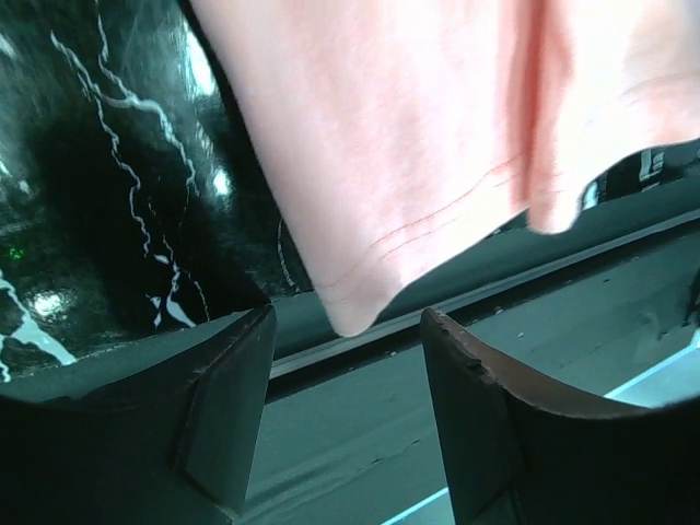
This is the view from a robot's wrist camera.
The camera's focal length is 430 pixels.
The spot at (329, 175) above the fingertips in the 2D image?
yes

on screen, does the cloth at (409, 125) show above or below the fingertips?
above

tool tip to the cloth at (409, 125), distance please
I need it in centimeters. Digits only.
6.8

